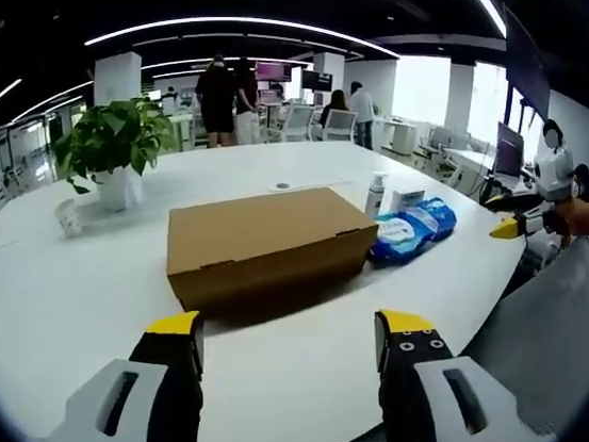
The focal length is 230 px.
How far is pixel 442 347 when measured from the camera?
6.9 centimetres

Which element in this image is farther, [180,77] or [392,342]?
[180,77]

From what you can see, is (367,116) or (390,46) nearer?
(367,116)

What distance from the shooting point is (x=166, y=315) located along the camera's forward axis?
0.26m

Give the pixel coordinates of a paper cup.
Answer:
(71, 217)

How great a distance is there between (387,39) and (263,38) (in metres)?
3.11

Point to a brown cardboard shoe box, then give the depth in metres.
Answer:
(263, 243), 0.274 metres

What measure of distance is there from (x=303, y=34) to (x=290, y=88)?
1.62m

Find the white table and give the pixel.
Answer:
(59, 292)

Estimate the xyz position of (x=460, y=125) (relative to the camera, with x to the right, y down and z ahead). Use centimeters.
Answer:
(368.1, -208.3, 362.9)

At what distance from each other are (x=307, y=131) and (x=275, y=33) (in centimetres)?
368.9

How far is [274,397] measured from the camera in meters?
0.19

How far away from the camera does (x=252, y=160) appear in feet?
2.89

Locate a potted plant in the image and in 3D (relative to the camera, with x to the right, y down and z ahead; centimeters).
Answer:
(113, 153), at (-41.7, -15.2, 37.7)

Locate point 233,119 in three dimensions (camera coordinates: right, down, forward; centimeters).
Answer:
(-79.6, -132.6, 267.4)

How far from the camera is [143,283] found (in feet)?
0.99

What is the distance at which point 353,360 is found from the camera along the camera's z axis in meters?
0.23

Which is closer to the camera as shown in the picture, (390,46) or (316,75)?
(316,75)

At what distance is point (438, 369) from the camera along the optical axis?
55 mm

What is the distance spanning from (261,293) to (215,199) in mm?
355

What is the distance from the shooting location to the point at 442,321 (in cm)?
26.8
